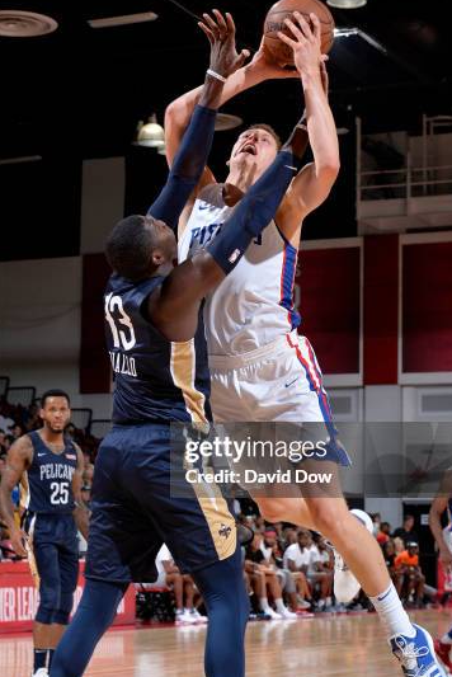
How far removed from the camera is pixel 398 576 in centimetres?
2033

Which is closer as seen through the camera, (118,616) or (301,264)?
(118,616)

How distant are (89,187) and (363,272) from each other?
243 inches

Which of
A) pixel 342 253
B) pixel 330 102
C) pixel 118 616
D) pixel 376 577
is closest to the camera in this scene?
pixel 376 577

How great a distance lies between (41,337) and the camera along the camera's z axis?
88.6 ft

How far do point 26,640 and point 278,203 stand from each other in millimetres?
9024

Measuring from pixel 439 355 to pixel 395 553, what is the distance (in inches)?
191

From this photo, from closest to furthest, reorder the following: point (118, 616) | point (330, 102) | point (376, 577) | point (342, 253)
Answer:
point (376, 577)
point (118, 616)
point (330, 102)
point (342, 253)

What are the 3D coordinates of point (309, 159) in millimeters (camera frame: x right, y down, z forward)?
(1533, -3300, 22896)

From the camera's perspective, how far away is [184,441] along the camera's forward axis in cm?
444

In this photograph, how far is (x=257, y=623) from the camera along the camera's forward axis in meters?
16.4

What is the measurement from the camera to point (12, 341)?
2712 centimetres

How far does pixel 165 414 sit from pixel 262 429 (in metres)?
0.91

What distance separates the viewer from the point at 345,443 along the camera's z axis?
1479cm

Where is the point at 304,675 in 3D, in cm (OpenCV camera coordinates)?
(58, 249, 923)

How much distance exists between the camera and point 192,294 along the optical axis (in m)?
4.20

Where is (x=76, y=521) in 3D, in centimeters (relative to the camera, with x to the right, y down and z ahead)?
(-105, 129, 877)

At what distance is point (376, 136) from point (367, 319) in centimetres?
376

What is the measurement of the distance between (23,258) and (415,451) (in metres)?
10.7

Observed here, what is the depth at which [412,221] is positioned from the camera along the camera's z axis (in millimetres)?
23257

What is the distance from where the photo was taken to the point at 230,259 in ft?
13.9

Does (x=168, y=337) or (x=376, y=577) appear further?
(x=376, y=577)
